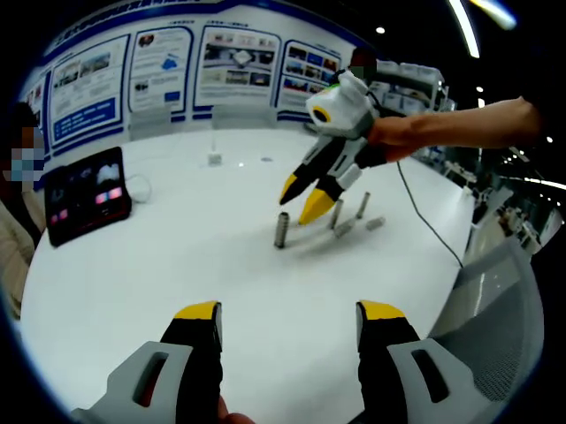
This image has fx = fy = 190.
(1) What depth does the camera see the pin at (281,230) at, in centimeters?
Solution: Approximately 25.0 cm.
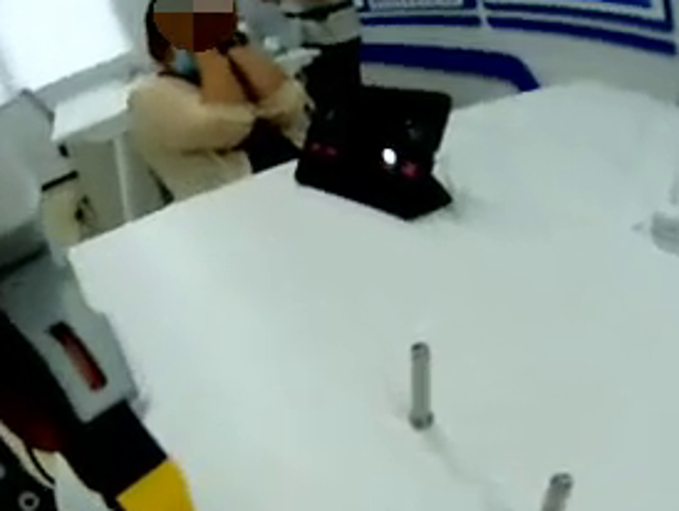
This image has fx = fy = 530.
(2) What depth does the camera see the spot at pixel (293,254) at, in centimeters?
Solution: Approximately 53.9 cm.
